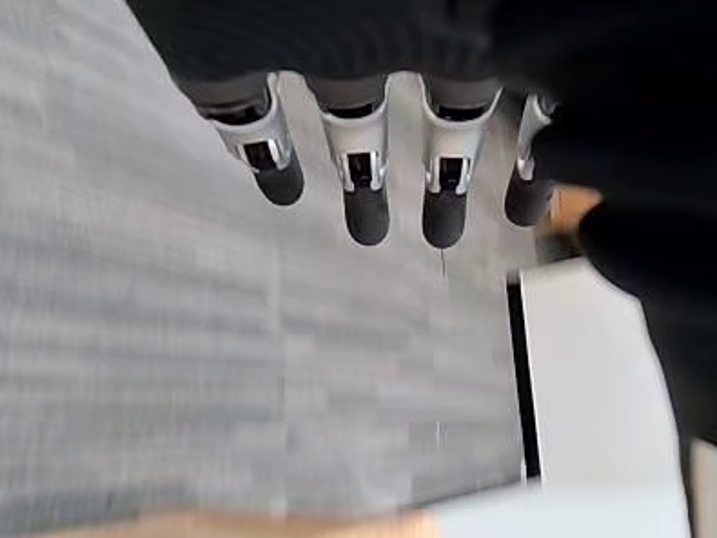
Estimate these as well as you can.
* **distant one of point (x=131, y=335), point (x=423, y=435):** point (x=423, y=435)
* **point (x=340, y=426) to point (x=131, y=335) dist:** 442 millimetres
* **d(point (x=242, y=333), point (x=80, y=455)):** 299 millimetres
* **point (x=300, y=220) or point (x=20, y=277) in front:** point (x=20, y=277)
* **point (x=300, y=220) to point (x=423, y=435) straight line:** 584 millimetres
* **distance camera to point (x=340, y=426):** 1083 millimetres
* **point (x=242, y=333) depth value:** 949 millimetres
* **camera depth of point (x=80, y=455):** 720 millimetres
